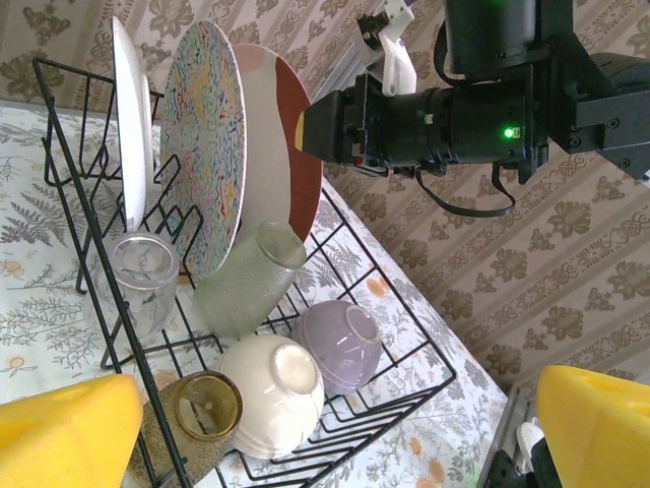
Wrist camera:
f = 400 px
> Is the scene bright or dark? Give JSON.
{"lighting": "bright"}
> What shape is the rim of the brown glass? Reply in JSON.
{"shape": "round"}
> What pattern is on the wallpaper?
The wallpaper has a brown floral pattern on a beige background.
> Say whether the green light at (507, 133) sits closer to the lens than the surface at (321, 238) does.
yes
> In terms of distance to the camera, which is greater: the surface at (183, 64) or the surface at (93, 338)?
My answer is the surface at (183, 64).
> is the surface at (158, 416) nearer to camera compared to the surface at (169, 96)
yes
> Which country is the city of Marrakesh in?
Marrakesh is in Morocco.
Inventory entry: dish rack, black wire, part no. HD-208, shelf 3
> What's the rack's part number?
HD-208
